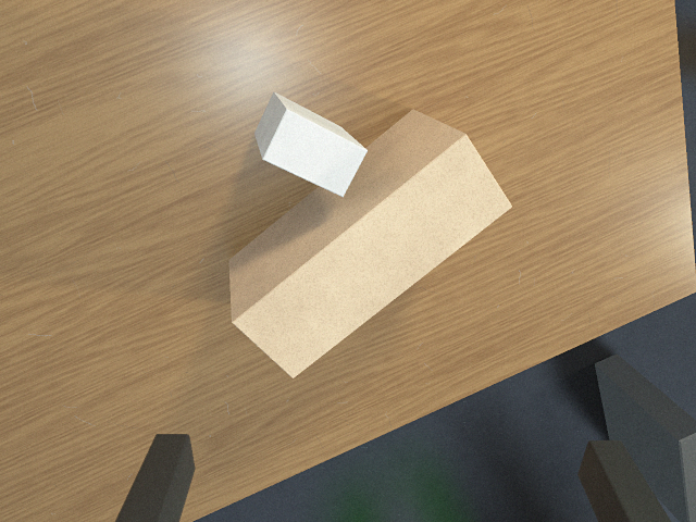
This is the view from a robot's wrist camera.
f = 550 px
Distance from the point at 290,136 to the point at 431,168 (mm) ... 107
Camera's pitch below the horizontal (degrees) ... 63
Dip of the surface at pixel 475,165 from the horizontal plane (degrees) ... 0
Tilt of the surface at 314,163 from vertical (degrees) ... 90
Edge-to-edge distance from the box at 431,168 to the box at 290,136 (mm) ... 15
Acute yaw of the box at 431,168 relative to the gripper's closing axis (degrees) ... 38
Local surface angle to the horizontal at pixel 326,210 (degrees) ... 90
